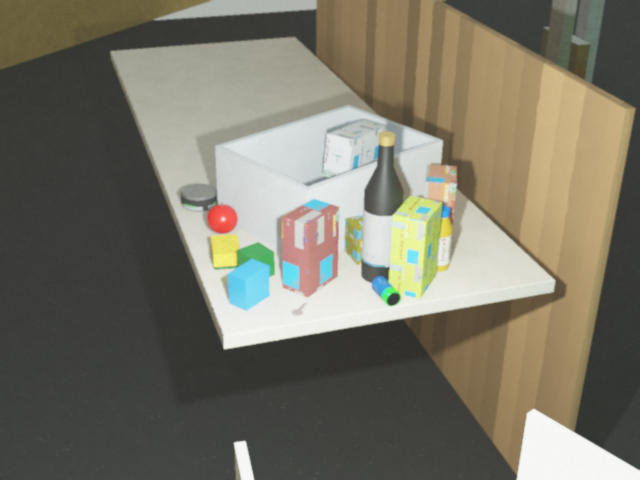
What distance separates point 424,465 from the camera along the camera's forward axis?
7.477 feet

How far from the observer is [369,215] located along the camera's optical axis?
1.698m

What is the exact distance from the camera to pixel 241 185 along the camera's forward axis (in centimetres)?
190.2

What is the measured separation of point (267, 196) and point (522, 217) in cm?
60.8

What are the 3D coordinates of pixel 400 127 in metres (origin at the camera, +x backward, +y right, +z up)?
(-2.042, 0.184, 0.257)

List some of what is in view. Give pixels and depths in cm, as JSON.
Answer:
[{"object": "bottle", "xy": [380, 211], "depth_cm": 168.2}]

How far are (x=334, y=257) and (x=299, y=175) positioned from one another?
426mm

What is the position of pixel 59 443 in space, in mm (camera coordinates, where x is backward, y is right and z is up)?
(-2336, -681, -532)

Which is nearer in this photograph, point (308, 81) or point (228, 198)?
point (228, 198)

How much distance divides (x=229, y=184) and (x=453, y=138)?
0.692 meters

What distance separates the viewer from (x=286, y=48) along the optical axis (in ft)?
10.421

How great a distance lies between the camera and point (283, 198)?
1.803 metres

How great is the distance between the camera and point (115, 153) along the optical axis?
13.257 ft

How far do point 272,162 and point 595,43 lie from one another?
3.281 meters

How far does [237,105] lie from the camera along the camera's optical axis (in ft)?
8.698

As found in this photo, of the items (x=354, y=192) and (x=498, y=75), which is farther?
(x=498, y=75)

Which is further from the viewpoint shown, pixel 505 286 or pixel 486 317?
pixel 486 317

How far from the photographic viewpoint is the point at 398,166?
6.238ft
